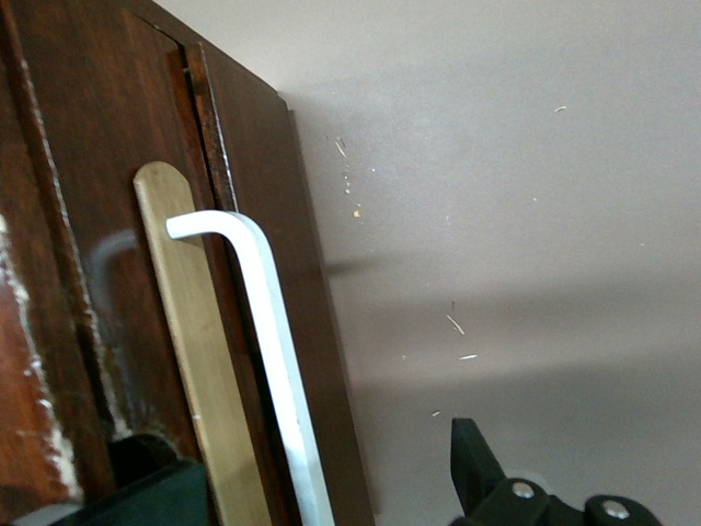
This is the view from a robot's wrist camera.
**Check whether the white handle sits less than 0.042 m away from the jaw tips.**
No.

